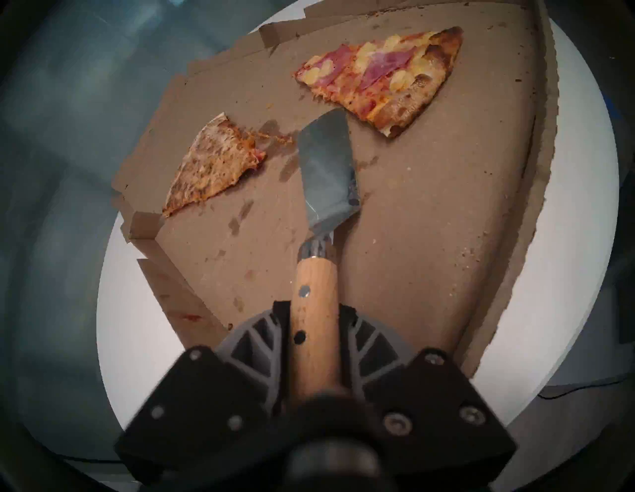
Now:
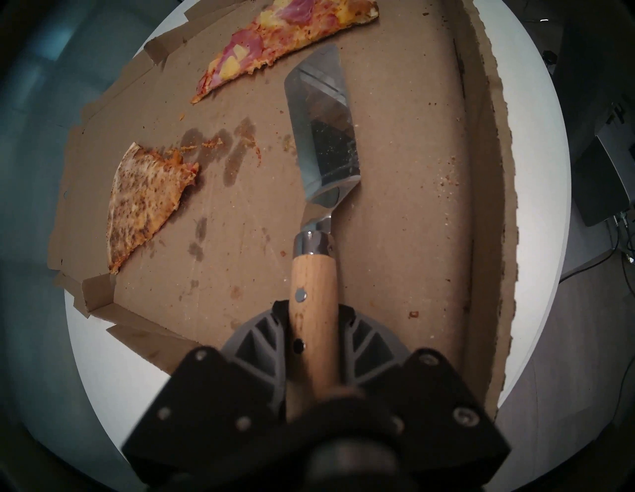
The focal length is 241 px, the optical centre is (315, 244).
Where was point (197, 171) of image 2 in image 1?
[261, 159]
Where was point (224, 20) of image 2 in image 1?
[337, 27]
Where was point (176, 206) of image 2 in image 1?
[234, 182]
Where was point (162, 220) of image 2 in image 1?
[219, 189]
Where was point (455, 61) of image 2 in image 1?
[528, 137]
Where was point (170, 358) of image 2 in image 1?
[174, 306]
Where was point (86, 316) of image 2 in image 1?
[127, 241]
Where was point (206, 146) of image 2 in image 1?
[277, 140]
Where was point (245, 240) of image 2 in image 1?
[275, 234]
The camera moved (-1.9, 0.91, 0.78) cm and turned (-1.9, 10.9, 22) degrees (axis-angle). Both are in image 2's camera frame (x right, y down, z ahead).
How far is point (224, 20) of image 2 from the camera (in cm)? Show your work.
In image 1: (337, 27)
Lens distortion: too large to triangulate
Depth ≈ 27.0 cm
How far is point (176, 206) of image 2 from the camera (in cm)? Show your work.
In image 1: (234, 182)
Lens distortion: too large to triangulate
Depth ≈ 23.3 cm
